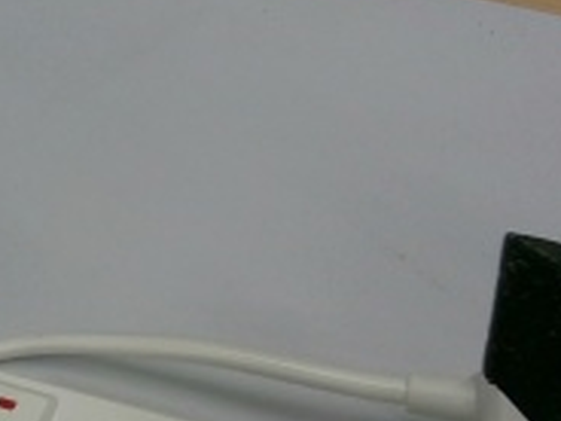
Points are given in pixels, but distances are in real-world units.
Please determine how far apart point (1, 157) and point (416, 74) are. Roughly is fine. Approximately 20cm.
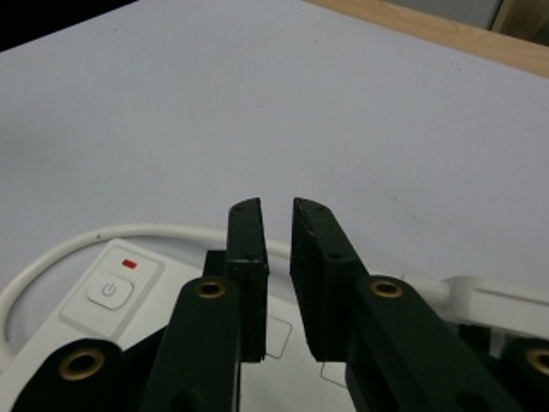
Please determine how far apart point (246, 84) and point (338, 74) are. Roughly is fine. Approximately 7cm.
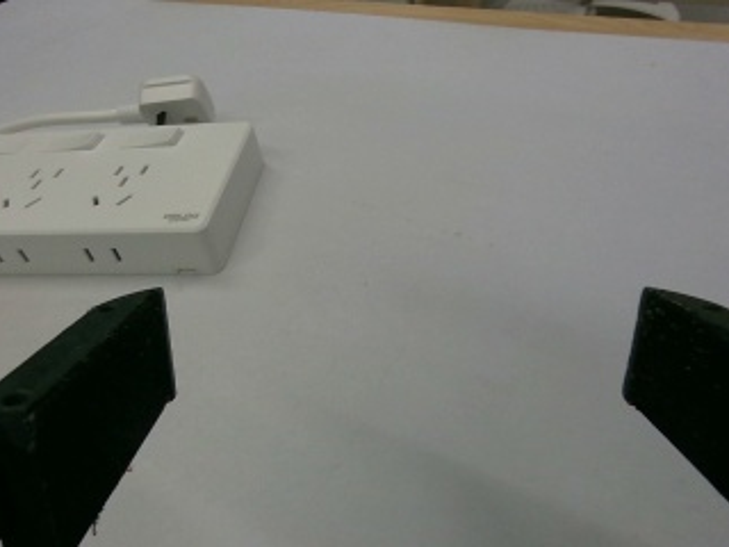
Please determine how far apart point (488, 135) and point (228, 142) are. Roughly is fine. Approximately 13cm.
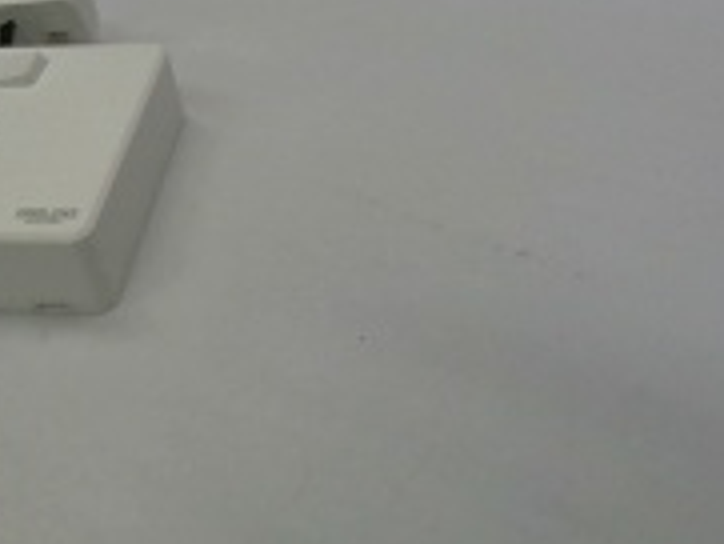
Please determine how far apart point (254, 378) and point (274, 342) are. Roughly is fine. Approximately 1cm.
